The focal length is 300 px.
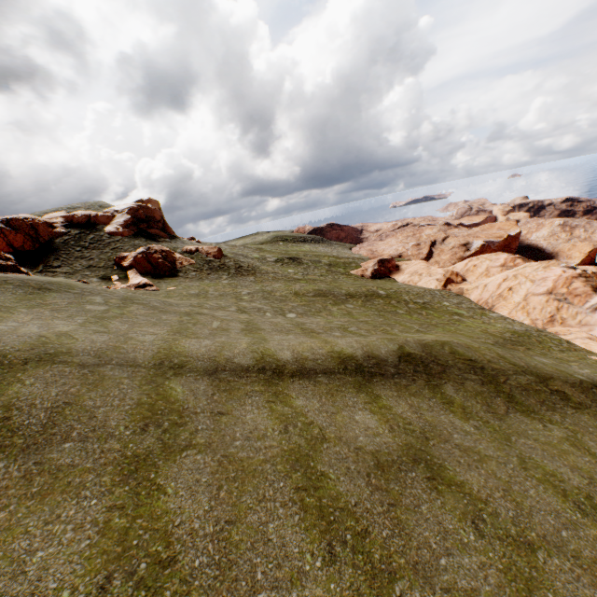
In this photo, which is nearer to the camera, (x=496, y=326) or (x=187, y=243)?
(x=496, y=326)

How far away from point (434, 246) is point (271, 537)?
7399 cm

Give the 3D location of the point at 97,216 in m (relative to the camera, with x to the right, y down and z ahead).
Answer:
(-25.84, -10.49, 38.38)

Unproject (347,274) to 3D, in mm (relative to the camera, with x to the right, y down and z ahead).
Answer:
(8060, -3915, 49125)

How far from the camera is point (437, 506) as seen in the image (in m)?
6.39

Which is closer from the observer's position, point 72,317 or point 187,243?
point 72,317

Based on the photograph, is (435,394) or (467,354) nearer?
(435,394)

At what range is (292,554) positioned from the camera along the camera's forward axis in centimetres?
484

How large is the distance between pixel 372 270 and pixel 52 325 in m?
44.1

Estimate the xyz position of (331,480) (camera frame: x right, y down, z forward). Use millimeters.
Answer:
(709, 3902, 6387)

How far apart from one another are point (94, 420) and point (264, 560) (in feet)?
15.0

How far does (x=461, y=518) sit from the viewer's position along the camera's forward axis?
625 centimetres

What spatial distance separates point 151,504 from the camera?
5145 mm

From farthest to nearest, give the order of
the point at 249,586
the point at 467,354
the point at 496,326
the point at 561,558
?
the point at 496,326 → the point at 467,354 → the point at 561,558 → the point at 249,586

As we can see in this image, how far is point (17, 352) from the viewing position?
798 centimetres

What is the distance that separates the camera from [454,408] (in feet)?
35.4

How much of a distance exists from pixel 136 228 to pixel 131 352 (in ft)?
116

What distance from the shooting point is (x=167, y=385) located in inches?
324

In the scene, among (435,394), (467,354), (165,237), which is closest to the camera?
(435,394)

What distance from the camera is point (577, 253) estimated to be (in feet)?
211

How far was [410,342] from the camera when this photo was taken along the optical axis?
14367 millimetres

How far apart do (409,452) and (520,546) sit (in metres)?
2.57

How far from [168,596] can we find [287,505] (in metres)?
2.25
